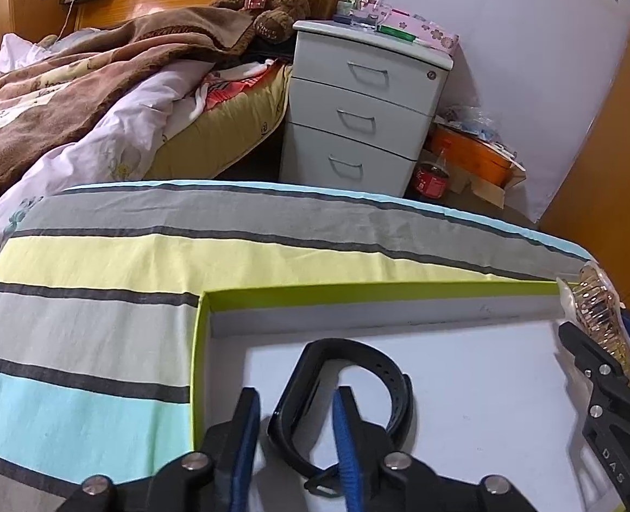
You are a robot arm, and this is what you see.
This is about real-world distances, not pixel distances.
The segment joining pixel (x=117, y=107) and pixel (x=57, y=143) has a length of 11.8 cm.
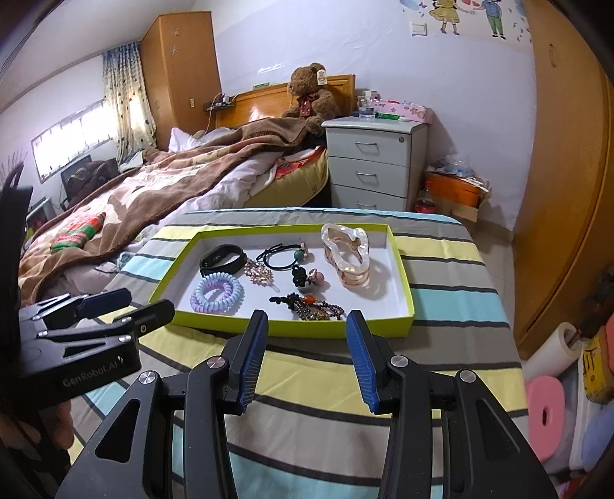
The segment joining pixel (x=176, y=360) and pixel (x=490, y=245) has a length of 143.2 cm.
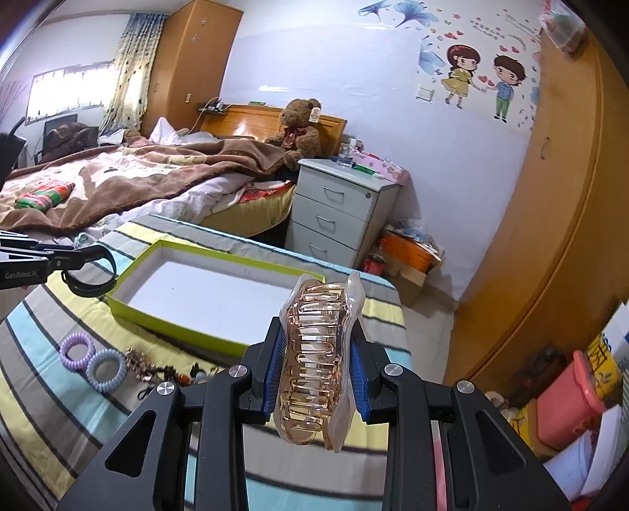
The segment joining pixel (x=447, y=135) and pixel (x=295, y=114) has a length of 84.3 cm.
